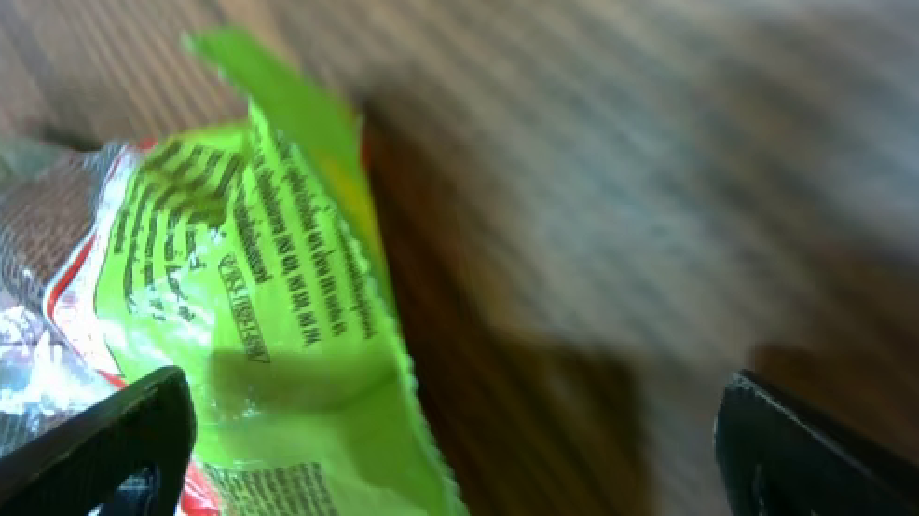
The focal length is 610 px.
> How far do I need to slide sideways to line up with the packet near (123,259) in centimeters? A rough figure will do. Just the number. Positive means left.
+6
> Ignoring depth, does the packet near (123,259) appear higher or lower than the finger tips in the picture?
higher
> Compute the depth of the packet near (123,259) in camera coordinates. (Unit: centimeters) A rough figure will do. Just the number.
11
